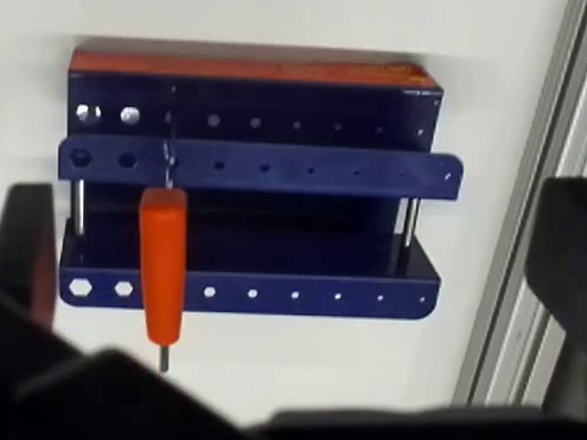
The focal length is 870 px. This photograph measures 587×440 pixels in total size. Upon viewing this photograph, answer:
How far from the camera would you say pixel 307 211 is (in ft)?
1.667

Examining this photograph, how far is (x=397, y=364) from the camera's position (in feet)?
1.917

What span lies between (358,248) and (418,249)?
0.109 ft

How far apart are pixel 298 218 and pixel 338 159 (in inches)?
2.66

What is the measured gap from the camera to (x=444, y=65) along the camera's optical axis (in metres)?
0.500

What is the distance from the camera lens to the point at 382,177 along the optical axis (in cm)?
46.0

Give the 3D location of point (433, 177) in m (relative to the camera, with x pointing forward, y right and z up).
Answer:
(0.462, 0.070, 0.022)

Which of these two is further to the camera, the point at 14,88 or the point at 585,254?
the point at 14,88

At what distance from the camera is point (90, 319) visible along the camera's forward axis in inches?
21.17

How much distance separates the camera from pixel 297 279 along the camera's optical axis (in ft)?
1.562

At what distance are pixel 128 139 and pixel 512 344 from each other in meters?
0.278

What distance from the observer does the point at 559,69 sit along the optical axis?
50.6cm

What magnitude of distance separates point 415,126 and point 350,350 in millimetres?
167

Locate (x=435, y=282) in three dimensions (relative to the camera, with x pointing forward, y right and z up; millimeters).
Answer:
(487, 75, -34)

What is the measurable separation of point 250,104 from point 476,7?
134 mm

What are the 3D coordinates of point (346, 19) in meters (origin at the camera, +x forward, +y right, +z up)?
(0.481, 0.028, 0.110)

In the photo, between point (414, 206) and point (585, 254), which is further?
point (414, 206)

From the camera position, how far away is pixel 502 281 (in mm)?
558

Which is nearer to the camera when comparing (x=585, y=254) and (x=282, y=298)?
(x=585, y=254)

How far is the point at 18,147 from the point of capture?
1.609ft

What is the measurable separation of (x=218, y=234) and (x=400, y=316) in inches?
4.31
